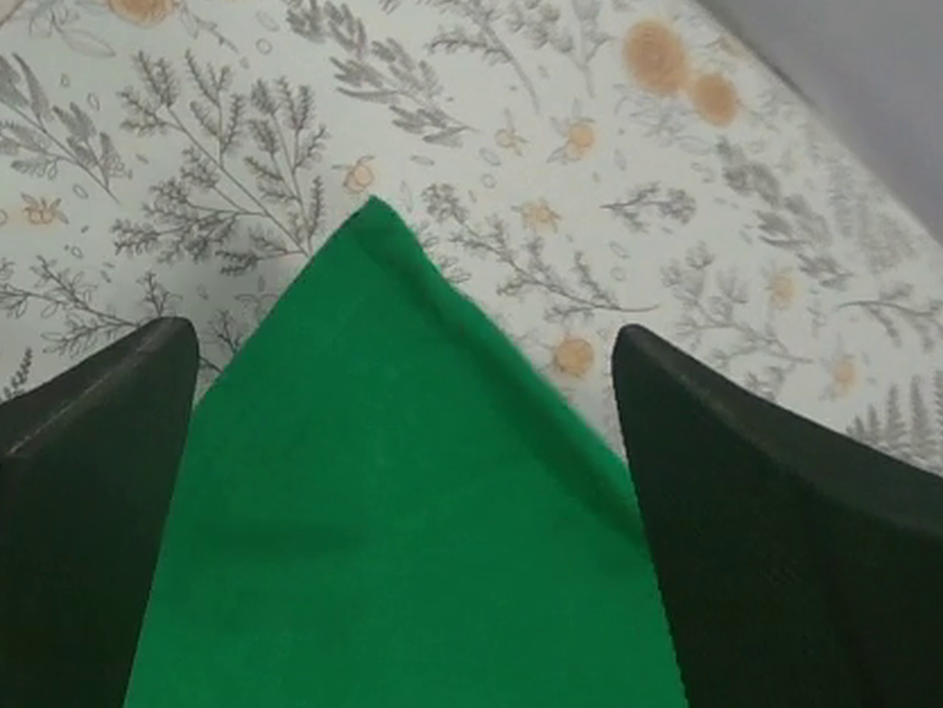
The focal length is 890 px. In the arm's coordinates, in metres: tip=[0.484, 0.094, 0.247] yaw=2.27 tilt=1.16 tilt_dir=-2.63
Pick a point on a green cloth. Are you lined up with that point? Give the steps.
Green cloth: pixel (405, 577)
Going straight down, the gripper lands at: (181, 406)
Error right in the image ≈ 0.094 m
Error up in the image ≈ -0.066 m
Image right, in the arm's axes = (cos(yaw), sin(yaw)) = (cos(2.27), sin(2.27)) = (-0.644, 0.765)
Image up, in the arm's axes = (-sin(yaw), cos(yaw)) = (-0.765, -0.644)
Move = error right · image right + error up · image up = 0.094 · (-0.644, 0.765) + (-0.066) · (-0.765, -0.644) = (-0.010, 0.114) m
Goal = tip + move = (0.484, 0.094) + (-0.010, 0.114) = (0.474, 0.208) m
Length of the move = √((-0.010)² + 0.114²) = 0.114 m
Lined up (within 0.02 m)? 0.114 ≥ 0.02, so no
